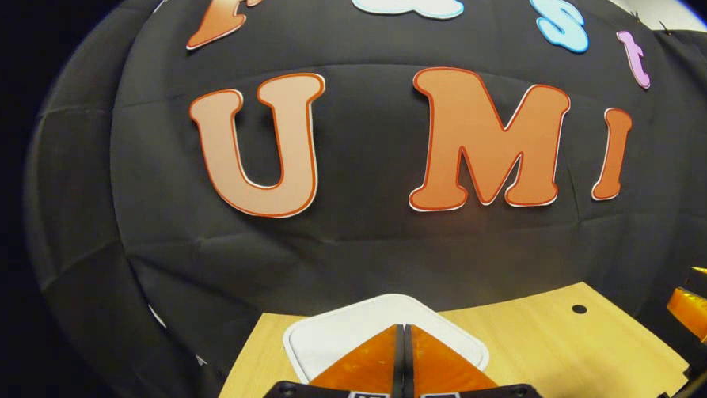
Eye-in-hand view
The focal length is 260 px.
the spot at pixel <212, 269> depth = 595 mm
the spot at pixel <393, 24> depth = 392 mm
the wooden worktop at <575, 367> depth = 276 mm
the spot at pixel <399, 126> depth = 464 mm
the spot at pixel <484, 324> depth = 541 mm
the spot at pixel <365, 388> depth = 79 mm
